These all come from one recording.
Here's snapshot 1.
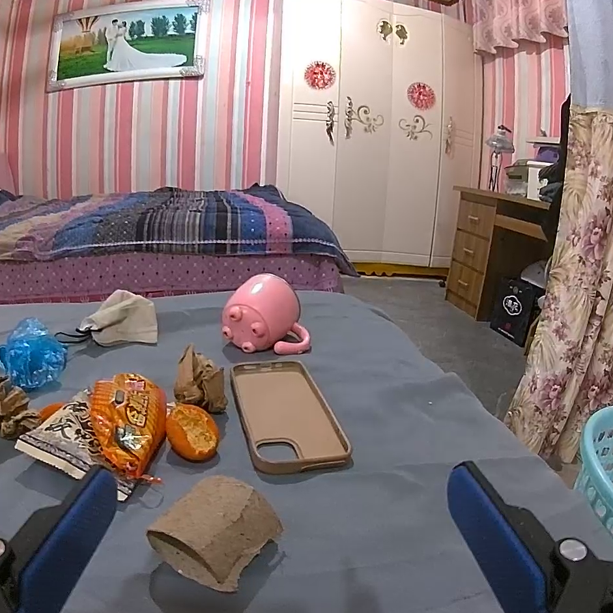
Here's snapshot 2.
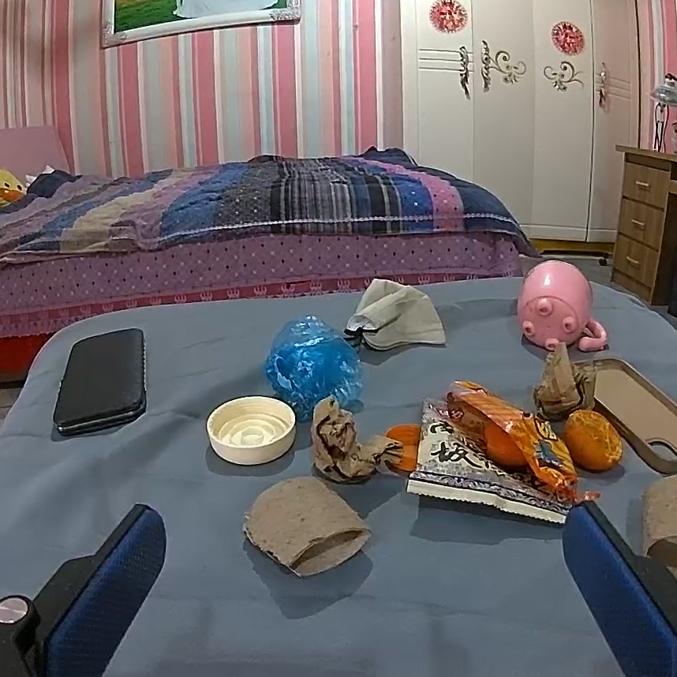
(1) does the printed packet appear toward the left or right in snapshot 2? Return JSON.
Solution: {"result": "right"}
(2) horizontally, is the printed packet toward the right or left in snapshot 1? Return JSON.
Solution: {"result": "left"}
